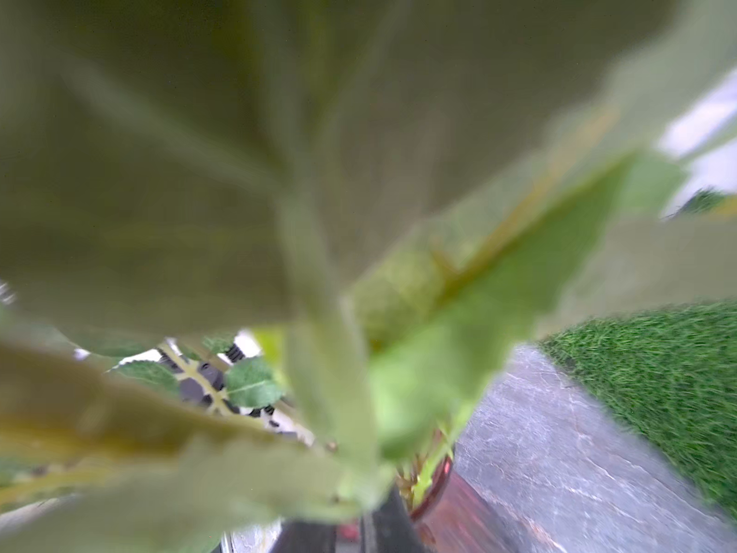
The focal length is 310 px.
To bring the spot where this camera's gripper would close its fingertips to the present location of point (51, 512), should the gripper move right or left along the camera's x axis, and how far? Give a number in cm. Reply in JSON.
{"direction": "left", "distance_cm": 5.2}

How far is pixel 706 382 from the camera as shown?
33.0 centimetres

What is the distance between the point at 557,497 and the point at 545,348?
0.164 metres

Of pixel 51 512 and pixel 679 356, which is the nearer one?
pixel 51 512

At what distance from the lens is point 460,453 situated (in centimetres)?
38.3

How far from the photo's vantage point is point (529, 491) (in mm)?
334

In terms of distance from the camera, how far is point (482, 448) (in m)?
0.378

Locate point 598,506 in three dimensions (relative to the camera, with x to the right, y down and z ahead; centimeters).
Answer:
(20.7, 19.5, 30.7)

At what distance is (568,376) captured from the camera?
0.396m

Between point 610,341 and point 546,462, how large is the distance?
0.156 meters

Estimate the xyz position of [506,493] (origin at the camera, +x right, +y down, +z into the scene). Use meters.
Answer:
(0.141, 0.209, 0.340)

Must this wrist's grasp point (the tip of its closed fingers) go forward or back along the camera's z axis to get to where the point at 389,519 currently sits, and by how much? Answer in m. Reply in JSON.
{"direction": "back", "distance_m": 0.030}

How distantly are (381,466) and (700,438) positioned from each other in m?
0.378

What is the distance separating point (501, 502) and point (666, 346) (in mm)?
236

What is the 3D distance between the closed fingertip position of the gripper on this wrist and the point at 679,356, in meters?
0.419

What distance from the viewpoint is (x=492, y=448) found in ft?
1.229

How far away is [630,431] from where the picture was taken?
1.105 feet

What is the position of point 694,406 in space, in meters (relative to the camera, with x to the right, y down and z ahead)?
(0.304, 0.113, 0.323)

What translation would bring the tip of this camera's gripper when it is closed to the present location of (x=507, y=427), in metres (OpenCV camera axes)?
(0.169, 0.116, 0.287)

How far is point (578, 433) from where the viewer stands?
1.157ft

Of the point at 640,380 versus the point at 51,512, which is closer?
the point at 51,512

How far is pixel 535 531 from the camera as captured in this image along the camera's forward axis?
0.311 metres

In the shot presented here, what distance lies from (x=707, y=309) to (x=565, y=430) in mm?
195

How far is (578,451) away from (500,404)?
0.084m
